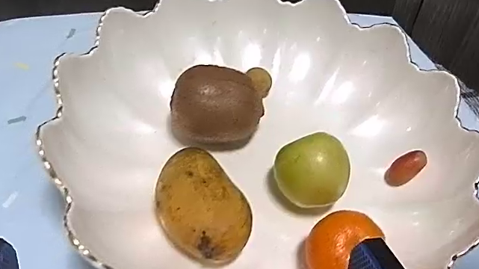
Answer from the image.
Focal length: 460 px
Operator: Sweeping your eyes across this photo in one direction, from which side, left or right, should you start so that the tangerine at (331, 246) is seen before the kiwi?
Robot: right
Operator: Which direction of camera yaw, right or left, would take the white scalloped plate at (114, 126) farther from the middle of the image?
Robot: right
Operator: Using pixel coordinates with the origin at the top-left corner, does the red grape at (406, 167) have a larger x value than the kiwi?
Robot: yes
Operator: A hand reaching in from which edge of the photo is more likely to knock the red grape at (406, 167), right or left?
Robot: right
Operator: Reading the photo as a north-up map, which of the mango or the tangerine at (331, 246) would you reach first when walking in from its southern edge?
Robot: the tangerine
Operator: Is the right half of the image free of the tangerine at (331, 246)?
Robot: no
